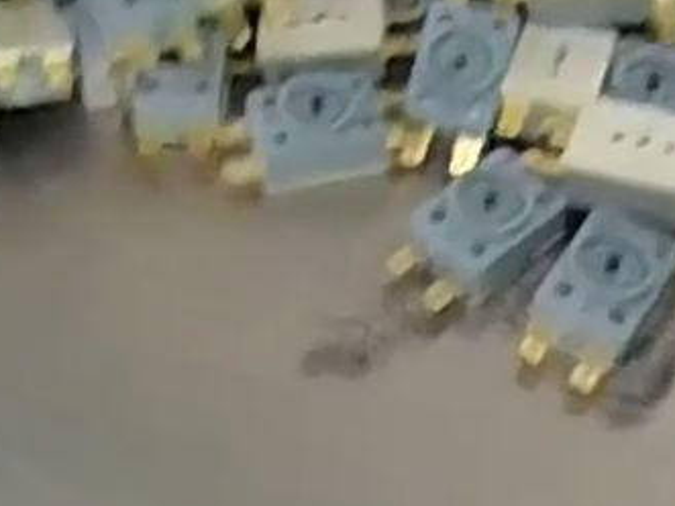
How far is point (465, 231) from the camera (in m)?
0.372
